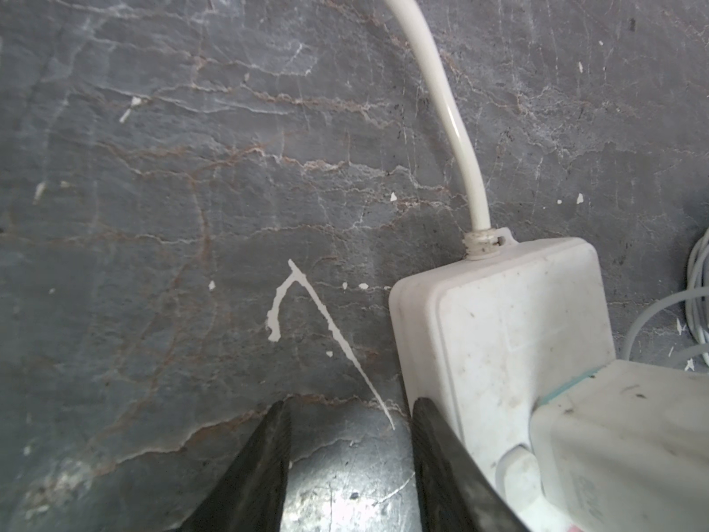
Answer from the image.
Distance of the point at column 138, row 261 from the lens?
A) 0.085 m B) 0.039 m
A) 0.085 m

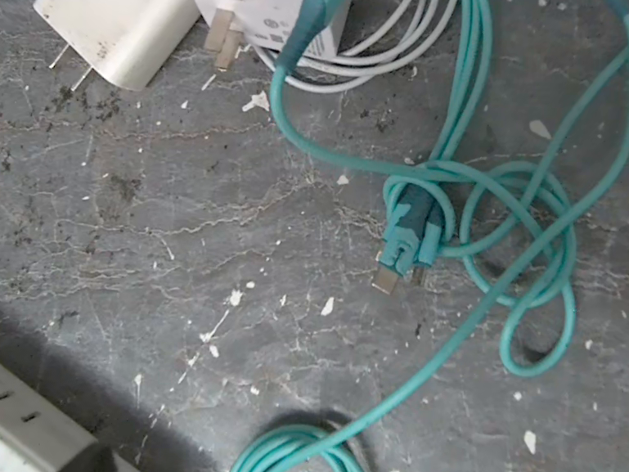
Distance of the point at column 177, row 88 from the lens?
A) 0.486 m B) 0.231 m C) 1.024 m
B) 0.231 m

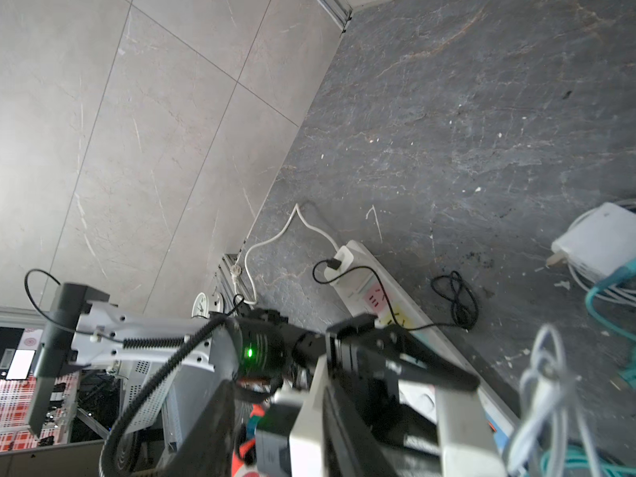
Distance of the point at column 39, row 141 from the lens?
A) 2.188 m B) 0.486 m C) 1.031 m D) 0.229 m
B) 0.486 m

